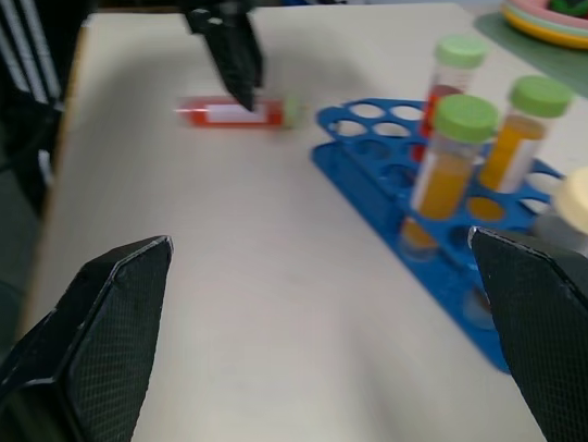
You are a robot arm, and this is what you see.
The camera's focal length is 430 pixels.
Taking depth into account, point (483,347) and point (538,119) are 14.3 centimetres apart.
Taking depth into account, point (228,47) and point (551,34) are 51.2 centimetres apart.
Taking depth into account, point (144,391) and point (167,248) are 3.1 centimetres apart.
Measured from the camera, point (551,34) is 60.2 centimetres away.
